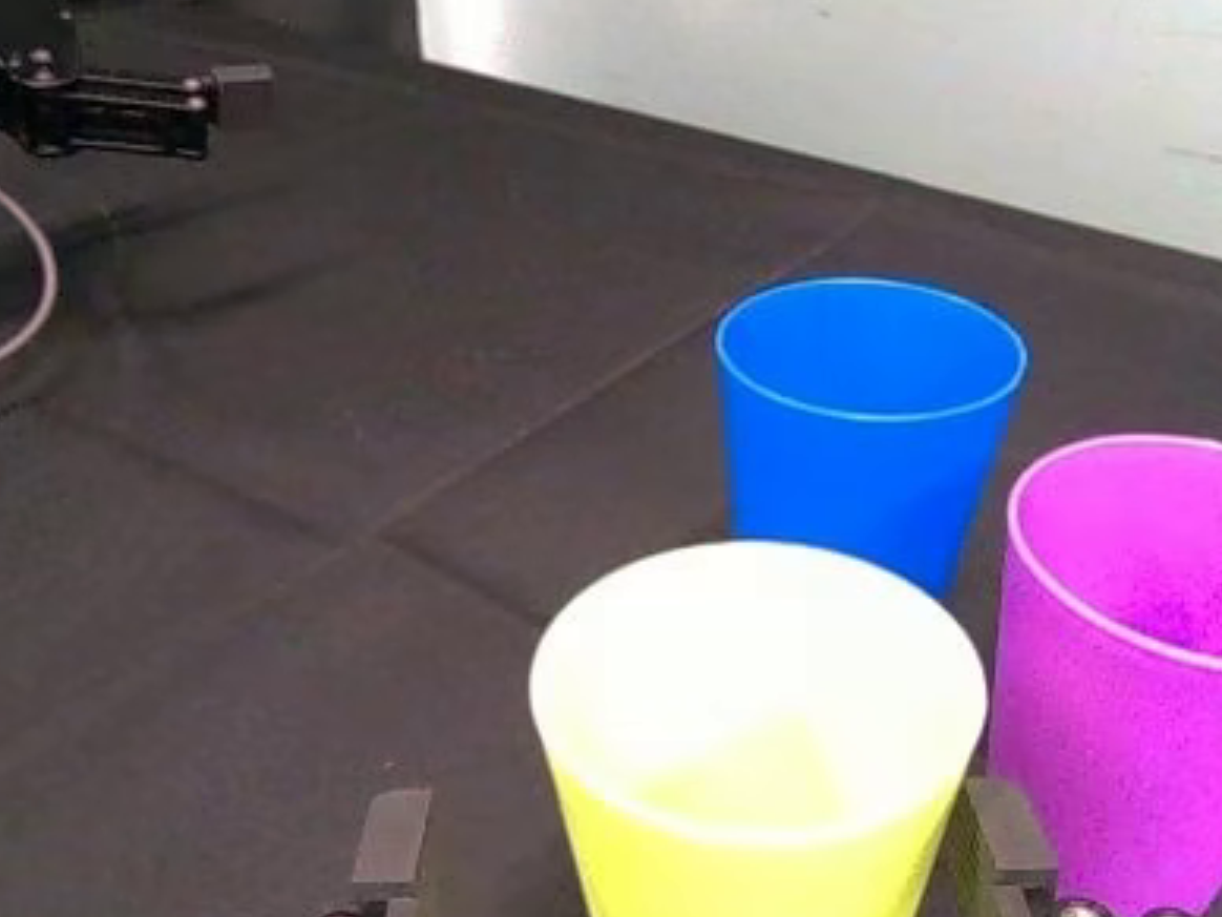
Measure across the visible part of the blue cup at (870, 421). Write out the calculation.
Physical size: about 5.8 cm
Endpoints: (719, 377), (994, 458)
Size in pixels = sqrt((994 - 719)^2 + (458 - 377)^2) = 287 px
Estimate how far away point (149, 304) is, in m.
0.464
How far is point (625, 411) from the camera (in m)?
0.398
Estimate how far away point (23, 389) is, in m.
0.413
